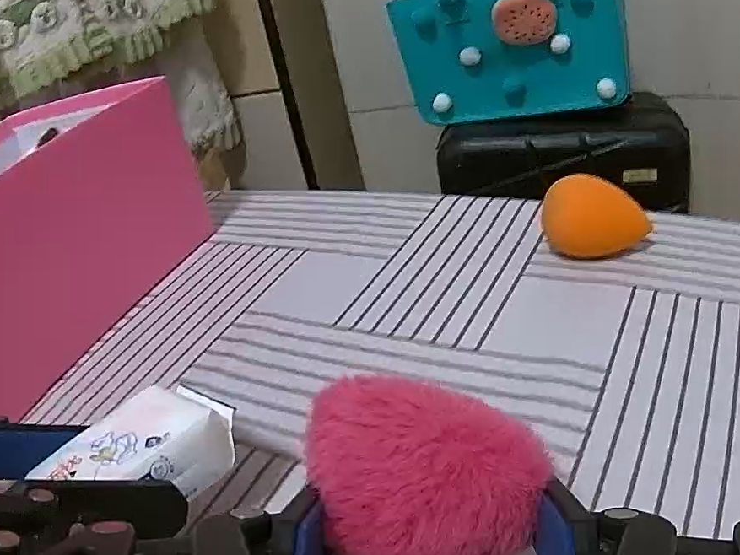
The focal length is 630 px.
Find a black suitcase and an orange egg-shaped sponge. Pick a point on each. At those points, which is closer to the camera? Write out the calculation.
Black suitcase: pixel (564, 151), depth ≈ 78.7 cm
Orange egg-shaped sponge: pixel (594, 216), depth ≈ 28.4 cm
Compare the depths: 28.4 < 78.7
Closer to the camera: orange egg-shaped sponge
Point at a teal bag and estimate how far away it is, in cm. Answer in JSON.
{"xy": [510, 33], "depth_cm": 72.3}
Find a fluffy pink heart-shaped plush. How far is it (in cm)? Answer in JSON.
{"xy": [425, 480], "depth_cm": 12.3}
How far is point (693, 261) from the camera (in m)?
0.287
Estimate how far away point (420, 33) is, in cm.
76.9
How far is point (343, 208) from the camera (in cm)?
38.6
